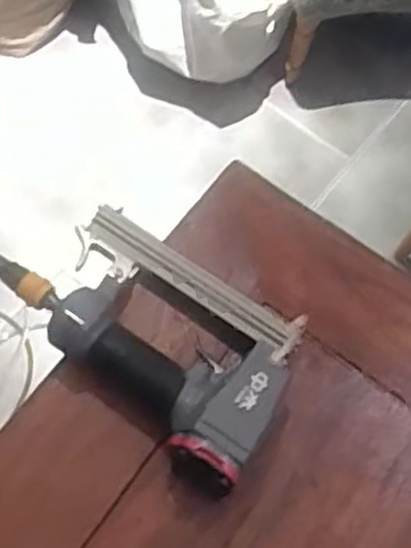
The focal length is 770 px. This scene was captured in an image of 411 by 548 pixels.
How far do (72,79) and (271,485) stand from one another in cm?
124.5

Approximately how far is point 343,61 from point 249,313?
1.17 meters

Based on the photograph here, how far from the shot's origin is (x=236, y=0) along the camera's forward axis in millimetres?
1457

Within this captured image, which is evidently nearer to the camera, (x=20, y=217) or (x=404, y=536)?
(x=404, y=536)

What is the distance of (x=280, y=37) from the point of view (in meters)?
1.56

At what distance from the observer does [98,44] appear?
1.69 m

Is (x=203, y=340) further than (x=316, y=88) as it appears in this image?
No

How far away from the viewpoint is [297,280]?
0.70m

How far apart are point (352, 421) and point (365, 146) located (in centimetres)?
110.7

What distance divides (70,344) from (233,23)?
98.7 centimetres

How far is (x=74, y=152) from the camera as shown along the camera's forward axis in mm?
1625

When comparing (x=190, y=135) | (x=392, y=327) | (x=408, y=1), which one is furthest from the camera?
(x=190, y=135)

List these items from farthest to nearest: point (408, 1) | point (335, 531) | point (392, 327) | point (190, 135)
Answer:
point (190, 135) → point (408, 1) → point (392, 327) → point (335, 531)

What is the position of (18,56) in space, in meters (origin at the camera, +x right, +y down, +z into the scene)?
(-0.420, -0.488, 1.682)

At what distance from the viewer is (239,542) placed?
62.3 cm

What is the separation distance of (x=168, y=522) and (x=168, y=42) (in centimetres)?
111.8

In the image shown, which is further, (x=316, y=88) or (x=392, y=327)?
(x=316, y=88)

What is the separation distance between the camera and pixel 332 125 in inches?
66.26

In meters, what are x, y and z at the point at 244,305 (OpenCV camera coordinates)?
(0.033, 0.026, 0.663)

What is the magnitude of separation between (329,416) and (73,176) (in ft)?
3.48

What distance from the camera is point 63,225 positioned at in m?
1.57

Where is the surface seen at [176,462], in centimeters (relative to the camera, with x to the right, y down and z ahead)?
(-2.3, 14.8, 63.5)

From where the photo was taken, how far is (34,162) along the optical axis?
161.7 centimetres
